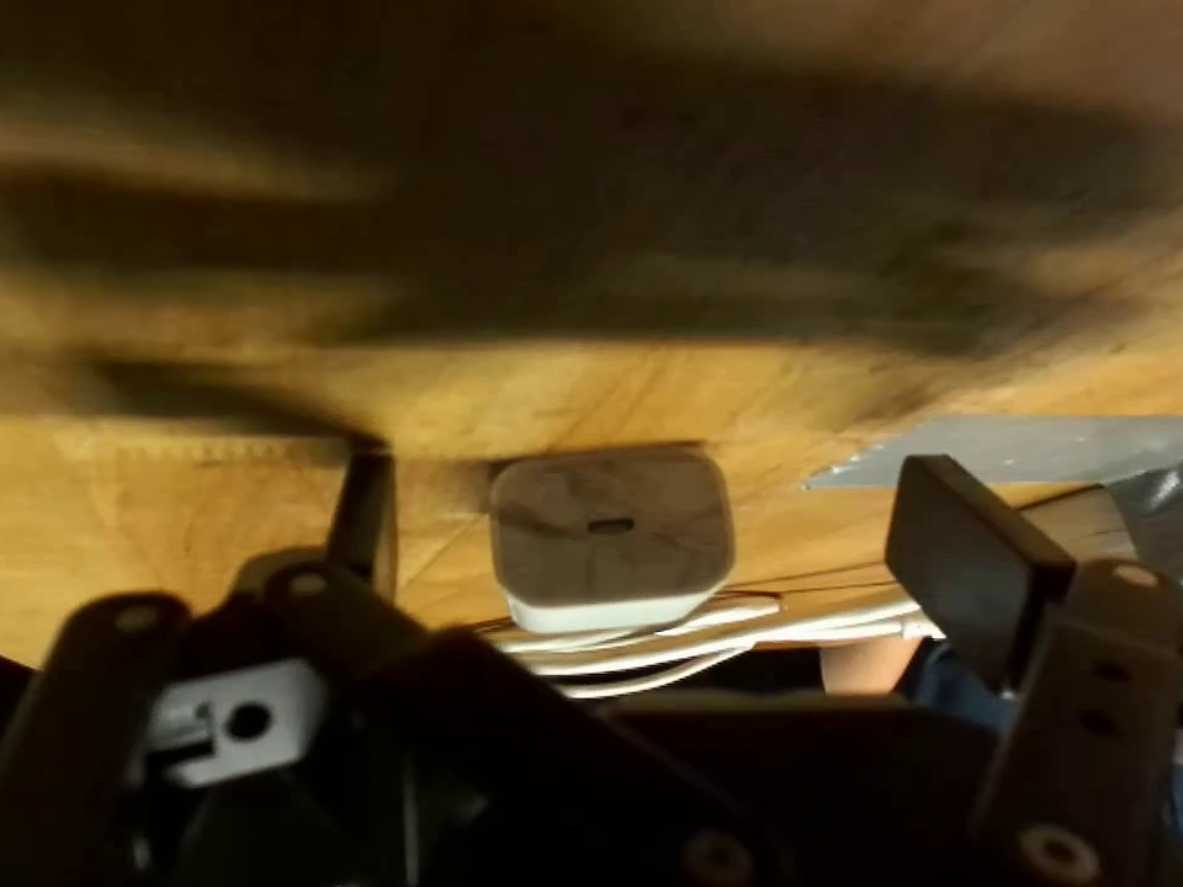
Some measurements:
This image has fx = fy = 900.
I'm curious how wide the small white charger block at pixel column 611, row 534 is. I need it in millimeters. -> About 41 millimeters.
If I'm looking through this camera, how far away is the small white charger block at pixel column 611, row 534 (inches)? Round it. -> About 6 inches.
